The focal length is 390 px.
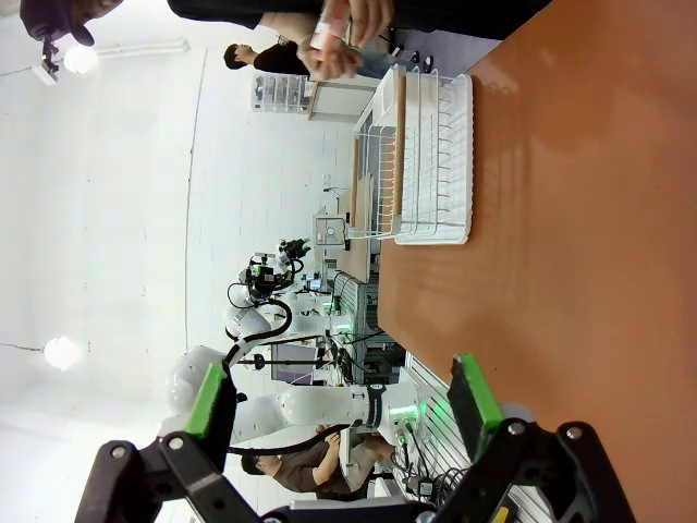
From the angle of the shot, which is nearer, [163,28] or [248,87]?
[163,28]

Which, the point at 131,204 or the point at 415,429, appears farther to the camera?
the point at 131,204

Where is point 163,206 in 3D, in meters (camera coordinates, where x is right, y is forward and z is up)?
(-2.531, 4.970, 0.859)

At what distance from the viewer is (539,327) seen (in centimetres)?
46.1

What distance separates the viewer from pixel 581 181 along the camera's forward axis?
39.0 centimetres

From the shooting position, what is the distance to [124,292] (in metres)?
4.806

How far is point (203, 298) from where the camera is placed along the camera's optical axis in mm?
5169

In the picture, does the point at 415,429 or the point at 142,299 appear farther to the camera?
the point at 142,299

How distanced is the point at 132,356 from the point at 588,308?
221.72 inches

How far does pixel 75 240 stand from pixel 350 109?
4.450m

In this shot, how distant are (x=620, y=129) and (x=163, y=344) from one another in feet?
18.240

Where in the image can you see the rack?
(430, 153)

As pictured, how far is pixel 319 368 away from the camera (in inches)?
115.93

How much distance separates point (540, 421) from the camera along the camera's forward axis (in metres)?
0.433

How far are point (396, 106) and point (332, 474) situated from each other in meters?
2.450

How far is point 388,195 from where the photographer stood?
1.238 meters

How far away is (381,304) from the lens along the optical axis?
4.076 feet

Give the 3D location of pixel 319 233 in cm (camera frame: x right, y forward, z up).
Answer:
(-19.4, 262.6, 23.7)
